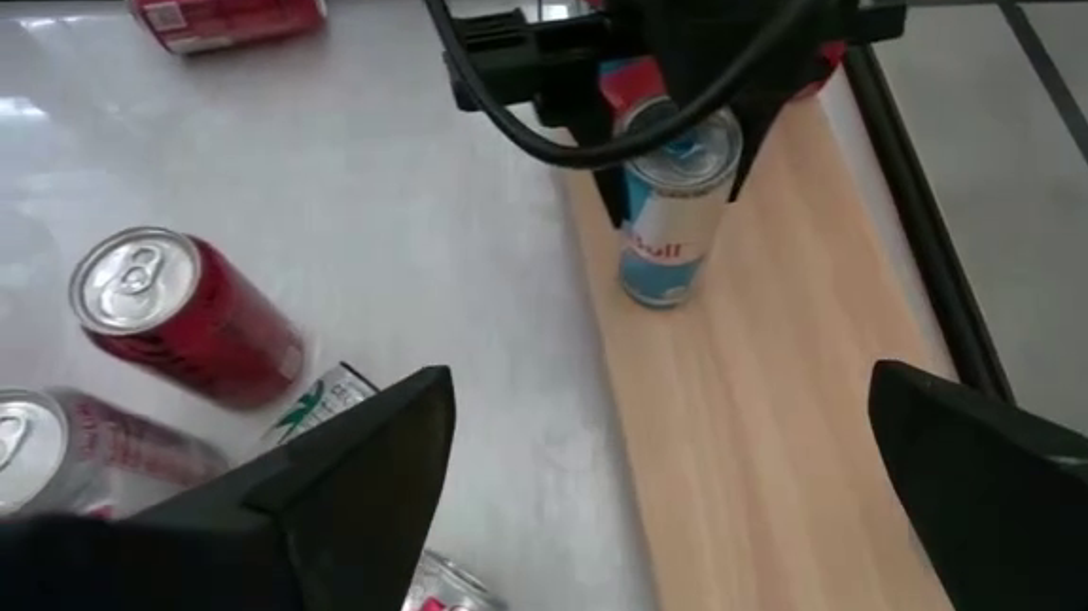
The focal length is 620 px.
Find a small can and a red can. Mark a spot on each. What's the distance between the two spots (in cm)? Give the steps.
Small can: at (684, 176), depth ~ 26.1 cm
Red can: at (175, 313), depth ~ 26.6 cm
Offset across the image ~ 22.9 cm
Depth offset = 26.6 - 26.1 = 0.5 cm
Straight-line distance = sqrt(offset across the image**2 + depth offset**2) = sqrt(22.9**2 + 0.5**2) = 22.9 cm
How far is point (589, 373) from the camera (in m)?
0.404
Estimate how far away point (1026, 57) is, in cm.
172.3
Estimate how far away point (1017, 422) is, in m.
0.085
